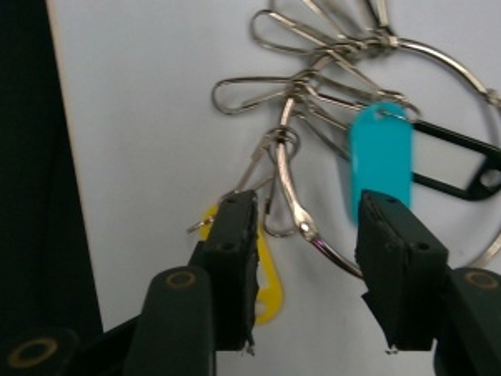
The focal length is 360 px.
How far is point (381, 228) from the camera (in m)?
0.08
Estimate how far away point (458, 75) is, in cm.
13.4
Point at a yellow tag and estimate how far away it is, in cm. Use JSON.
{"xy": [268, 301], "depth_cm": 13.8}
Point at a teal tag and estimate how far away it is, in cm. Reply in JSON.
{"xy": [381, 128], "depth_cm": 12.2}
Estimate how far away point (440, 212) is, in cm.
13.7
